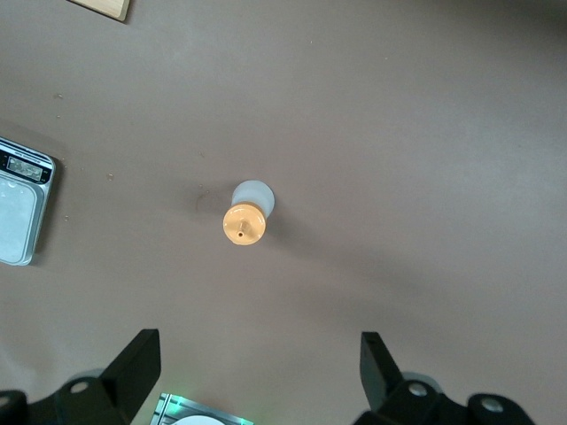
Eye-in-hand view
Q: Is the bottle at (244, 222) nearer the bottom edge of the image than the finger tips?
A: No.
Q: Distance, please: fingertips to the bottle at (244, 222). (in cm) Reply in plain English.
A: Straight-line range from the fingertips to the bottle at (244, 222): 26.7 cm.
